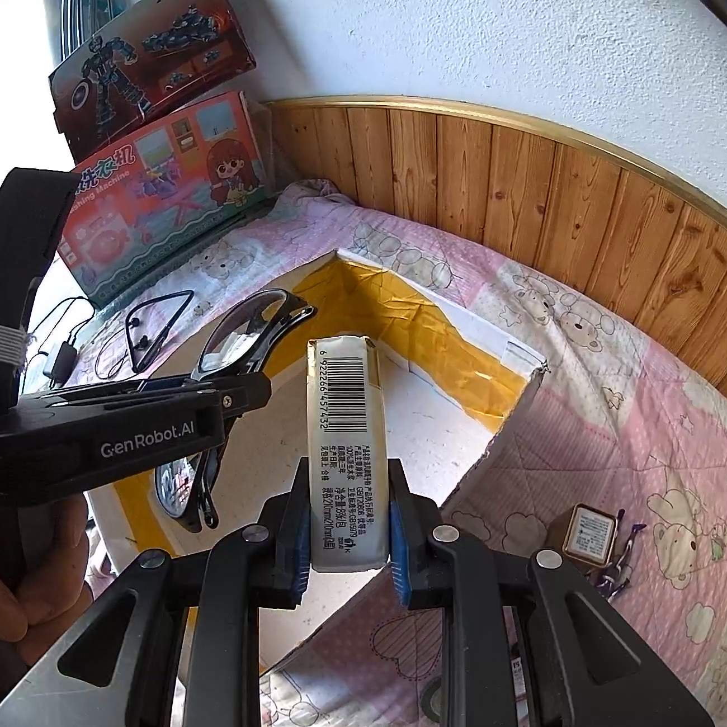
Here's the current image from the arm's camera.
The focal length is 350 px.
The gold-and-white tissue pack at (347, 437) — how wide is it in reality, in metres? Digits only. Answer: 0.023
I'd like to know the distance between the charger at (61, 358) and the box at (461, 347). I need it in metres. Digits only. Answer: 0.594
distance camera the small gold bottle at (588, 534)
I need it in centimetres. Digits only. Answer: 19.6
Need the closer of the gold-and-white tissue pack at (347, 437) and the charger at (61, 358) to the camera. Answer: gold-and-white tissue pack
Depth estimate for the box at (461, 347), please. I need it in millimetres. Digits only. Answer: 275
